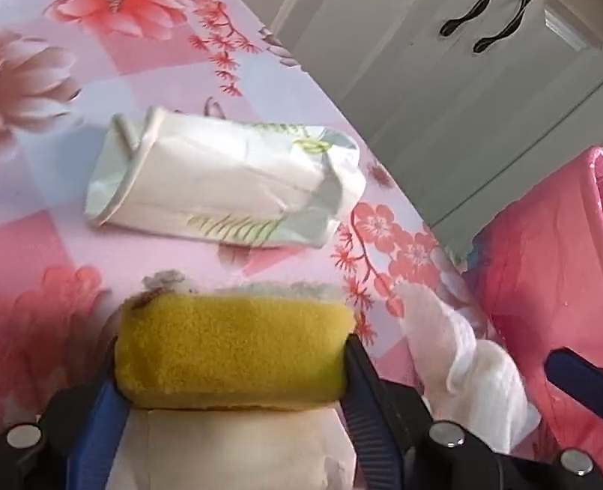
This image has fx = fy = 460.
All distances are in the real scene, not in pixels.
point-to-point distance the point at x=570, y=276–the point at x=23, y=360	26cm.
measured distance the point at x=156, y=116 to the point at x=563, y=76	70cm.
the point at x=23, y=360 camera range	12cm.
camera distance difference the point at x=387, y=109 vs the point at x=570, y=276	42cm.
